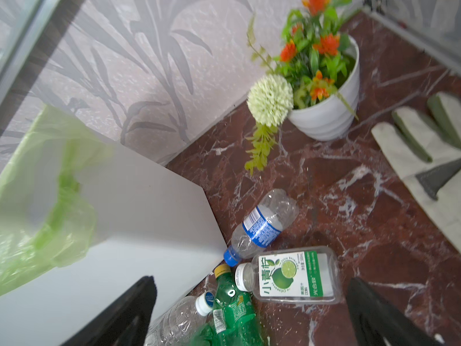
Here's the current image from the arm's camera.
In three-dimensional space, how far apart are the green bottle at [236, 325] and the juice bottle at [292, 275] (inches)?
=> 4.7 inches
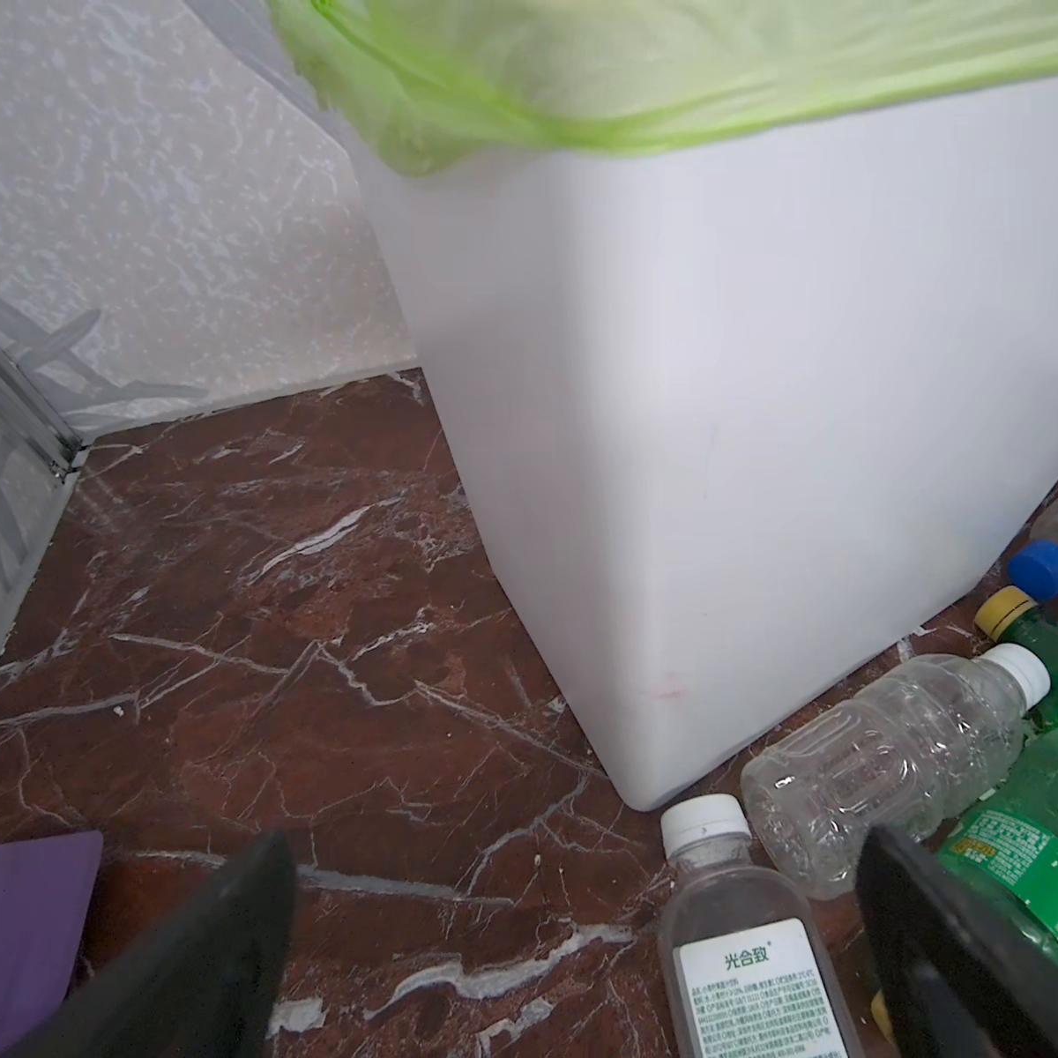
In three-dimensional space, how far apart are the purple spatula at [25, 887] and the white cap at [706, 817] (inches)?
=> 13.3 inches
